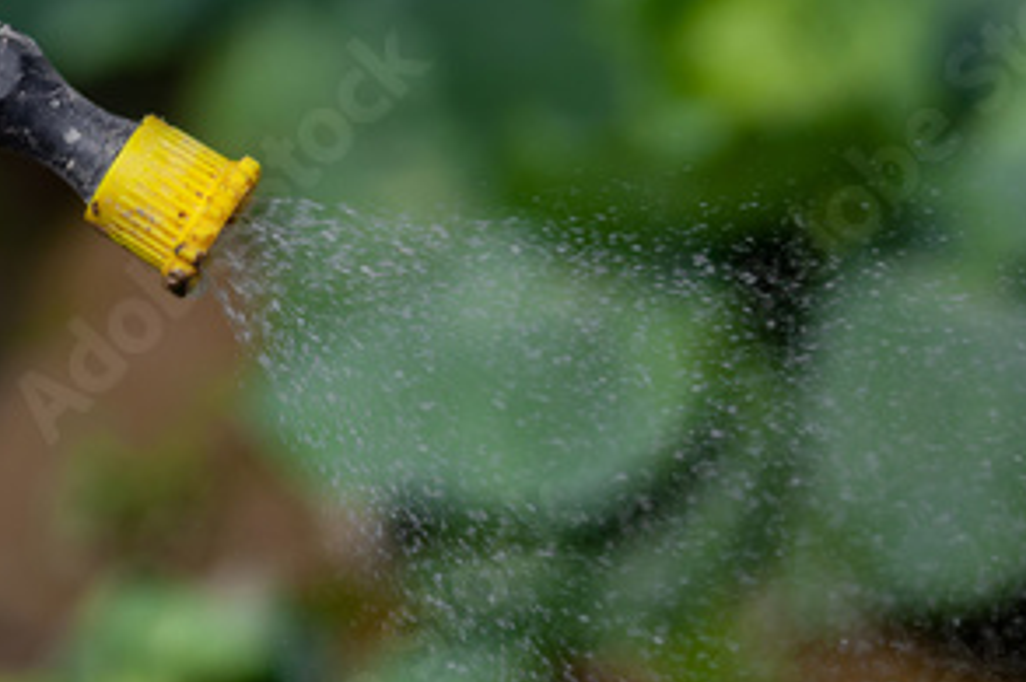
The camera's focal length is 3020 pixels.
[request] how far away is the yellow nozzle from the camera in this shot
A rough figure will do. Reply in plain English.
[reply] The camera depth at the yellow nozzle is 28 inches.
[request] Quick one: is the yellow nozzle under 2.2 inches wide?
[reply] yes
